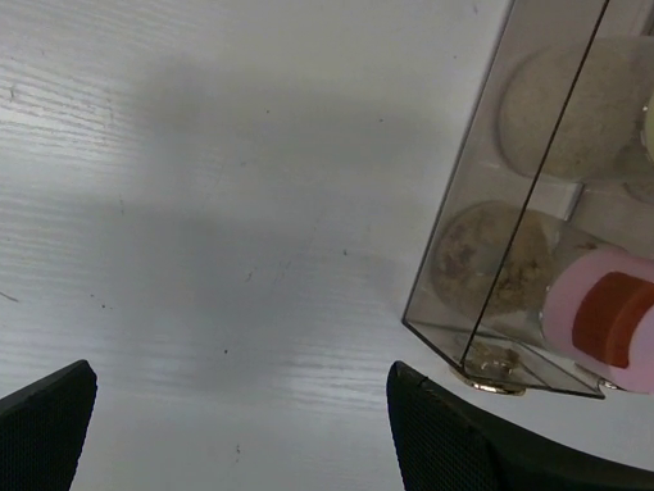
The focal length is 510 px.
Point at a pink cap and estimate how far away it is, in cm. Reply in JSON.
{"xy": [607, 304], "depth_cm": 17.7}
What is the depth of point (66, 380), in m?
0.128
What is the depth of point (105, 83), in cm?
21.5
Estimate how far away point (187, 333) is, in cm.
26.0
